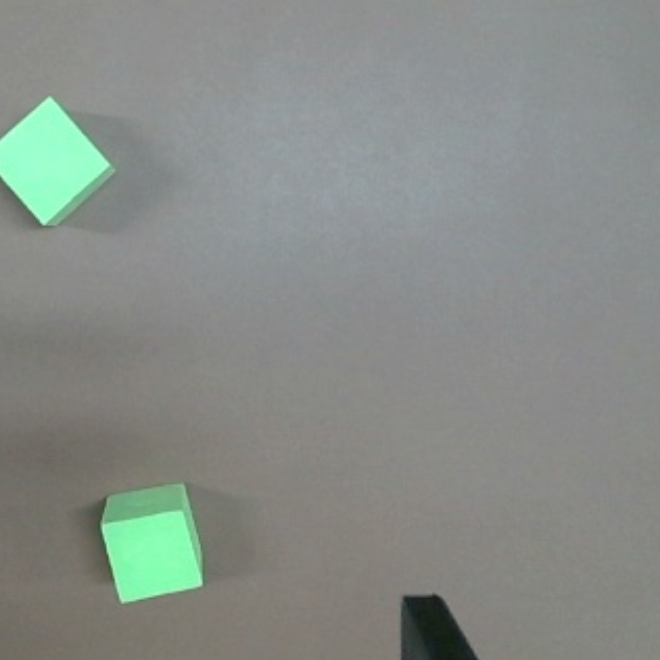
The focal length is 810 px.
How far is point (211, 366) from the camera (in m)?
0.613
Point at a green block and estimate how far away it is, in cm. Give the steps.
Pixel: (44, 159)
Edges: (15, 125), (83, 201)
Size in the image = sqrt((83 - 15)**2 + (201 - 125)**2) = 102 px
True size ~ 6.6 cm
Depth = focal length * true size / size in the image = 810 * 6.6 / 102 = 52.4 cm
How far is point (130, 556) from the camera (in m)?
0.567
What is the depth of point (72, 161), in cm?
52.8
